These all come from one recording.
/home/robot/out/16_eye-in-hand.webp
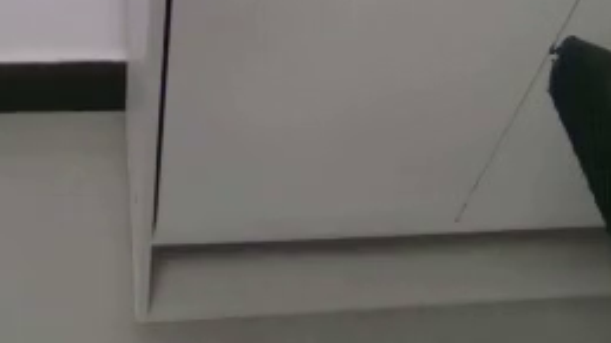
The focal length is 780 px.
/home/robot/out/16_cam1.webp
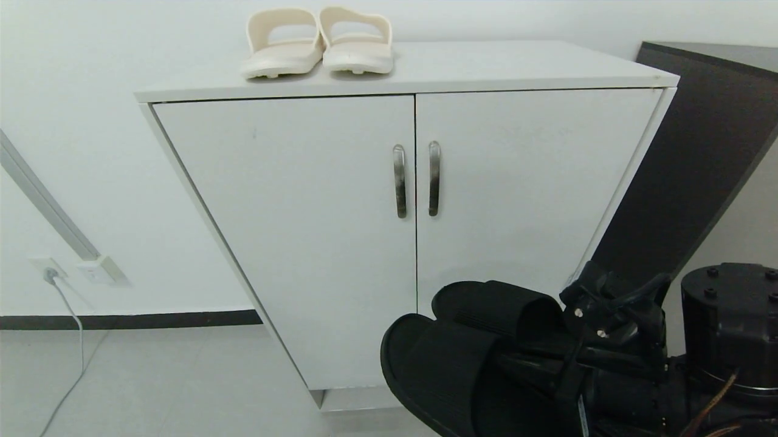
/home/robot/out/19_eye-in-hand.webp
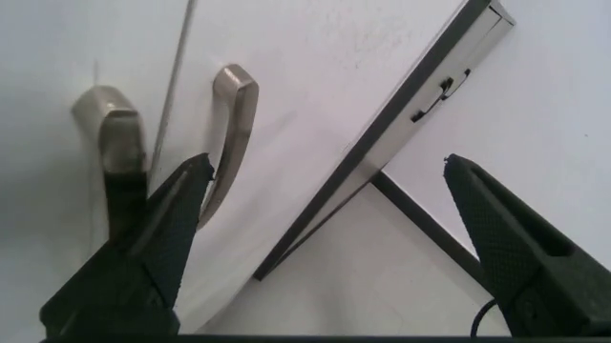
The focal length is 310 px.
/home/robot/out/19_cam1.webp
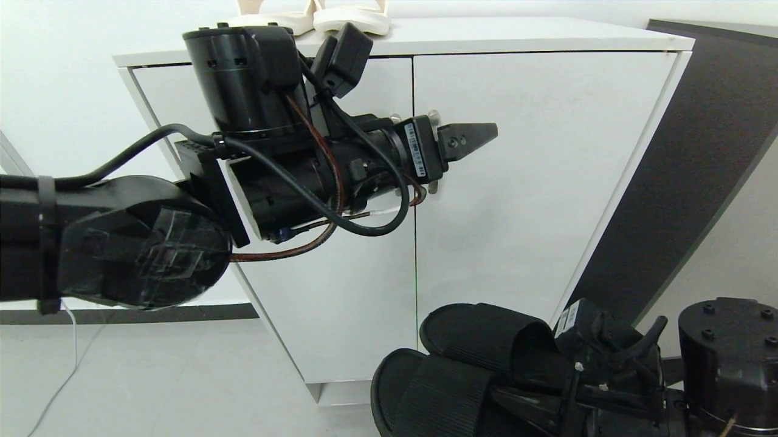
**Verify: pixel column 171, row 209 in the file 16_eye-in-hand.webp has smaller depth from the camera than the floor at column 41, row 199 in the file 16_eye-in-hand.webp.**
yes

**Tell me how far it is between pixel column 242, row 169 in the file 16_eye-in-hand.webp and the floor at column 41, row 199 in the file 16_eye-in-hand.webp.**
0.237 m

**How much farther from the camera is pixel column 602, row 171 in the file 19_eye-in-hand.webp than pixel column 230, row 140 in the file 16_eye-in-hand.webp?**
0.425 m

